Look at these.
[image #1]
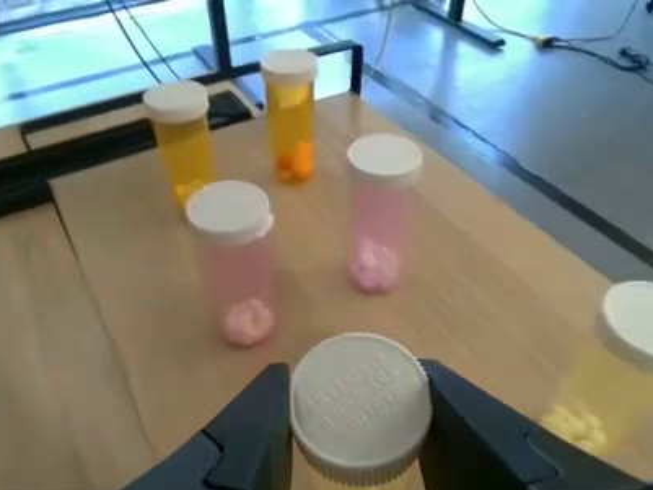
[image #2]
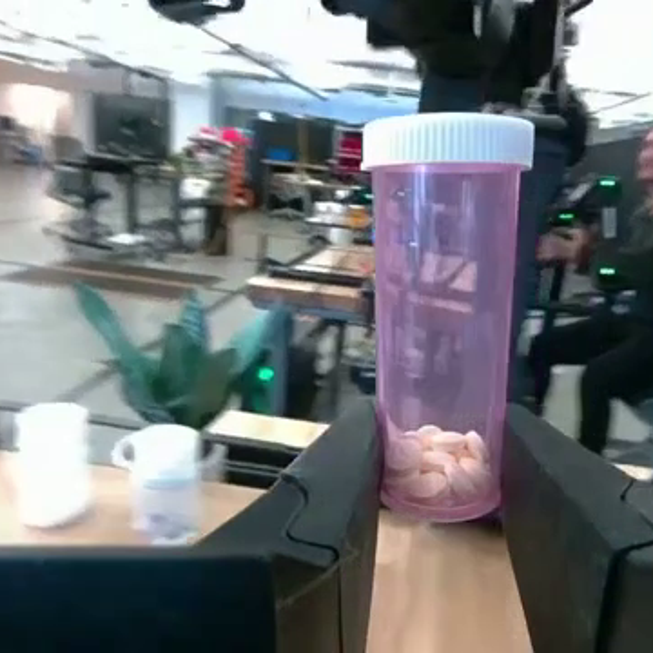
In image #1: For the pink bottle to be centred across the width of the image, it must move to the right.
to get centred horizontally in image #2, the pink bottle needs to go left.
